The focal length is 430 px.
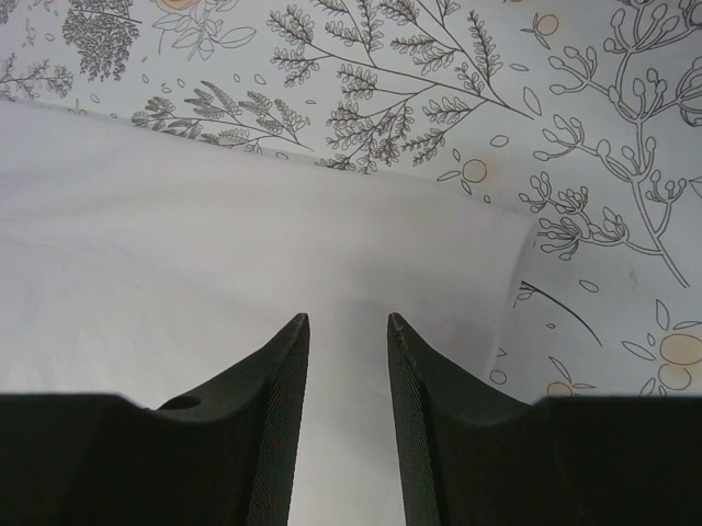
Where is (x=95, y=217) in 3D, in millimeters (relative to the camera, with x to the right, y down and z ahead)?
(-149, -29, 249)

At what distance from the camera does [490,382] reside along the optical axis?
17.1 centimetres

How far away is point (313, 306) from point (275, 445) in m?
0.117

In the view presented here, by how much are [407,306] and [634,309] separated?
82 mm

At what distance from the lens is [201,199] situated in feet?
0.713

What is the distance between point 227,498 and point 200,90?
200 mm

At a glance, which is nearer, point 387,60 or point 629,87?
point 629,87

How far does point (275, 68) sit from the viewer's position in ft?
0.632

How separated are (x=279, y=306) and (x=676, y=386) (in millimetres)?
159

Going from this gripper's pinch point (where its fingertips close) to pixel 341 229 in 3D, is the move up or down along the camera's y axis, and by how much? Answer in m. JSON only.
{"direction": "up", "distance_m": 0.036}

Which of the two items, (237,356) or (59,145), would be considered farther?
(59,145)

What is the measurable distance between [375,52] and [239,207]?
0.093 meters

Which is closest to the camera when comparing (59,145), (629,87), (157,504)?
(157,504)

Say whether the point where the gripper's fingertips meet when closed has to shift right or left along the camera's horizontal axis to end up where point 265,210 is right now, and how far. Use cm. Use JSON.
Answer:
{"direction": "left", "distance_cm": 3.9}

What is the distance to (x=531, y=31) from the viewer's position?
5.95 inches

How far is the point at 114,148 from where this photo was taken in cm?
23.7

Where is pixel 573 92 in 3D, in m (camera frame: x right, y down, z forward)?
(0.077, -0.061, 0.148)

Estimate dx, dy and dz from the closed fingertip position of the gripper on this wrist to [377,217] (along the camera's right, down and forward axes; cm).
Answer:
(1.3, -4.0, 3.3)

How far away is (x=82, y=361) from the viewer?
0.269m

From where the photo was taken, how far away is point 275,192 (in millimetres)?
200

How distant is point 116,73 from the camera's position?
0.231m

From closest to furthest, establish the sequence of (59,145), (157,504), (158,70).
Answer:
(157,504) < (158,70) < (59,145)

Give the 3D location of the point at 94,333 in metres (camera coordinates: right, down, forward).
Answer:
(-0.157, 0.040, 0.261)

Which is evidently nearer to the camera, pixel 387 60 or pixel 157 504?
pixel 157 504

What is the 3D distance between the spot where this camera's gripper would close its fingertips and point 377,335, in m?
0.042

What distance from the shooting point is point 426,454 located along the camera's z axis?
67mm

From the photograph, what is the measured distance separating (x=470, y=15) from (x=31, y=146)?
0.266m
